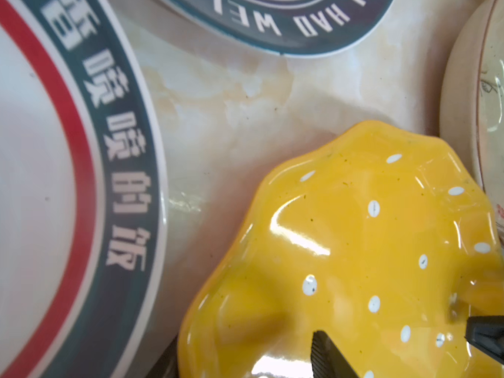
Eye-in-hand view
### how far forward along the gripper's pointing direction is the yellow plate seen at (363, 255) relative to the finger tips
around 3.7 cm

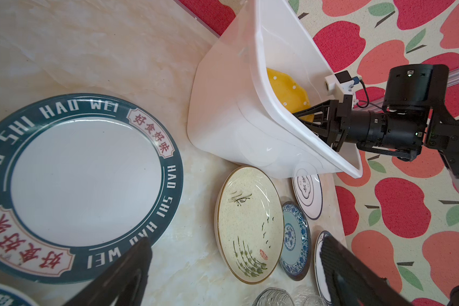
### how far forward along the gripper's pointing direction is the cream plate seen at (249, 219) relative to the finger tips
around 18.0 cm

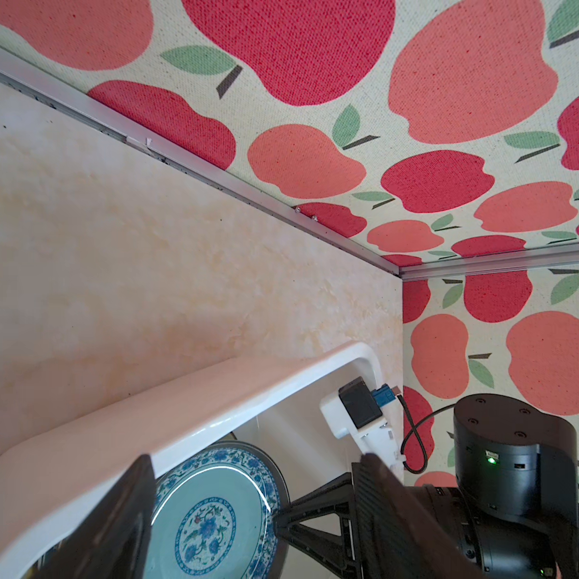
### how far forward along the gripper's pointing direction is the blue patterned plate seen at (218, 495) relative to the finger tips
around 10.7 cm

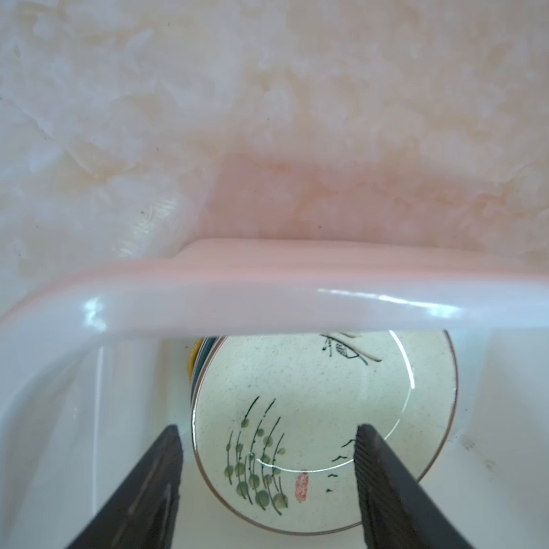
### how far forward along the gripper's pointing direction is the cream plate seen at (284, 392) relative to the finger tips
around 7.6 cm

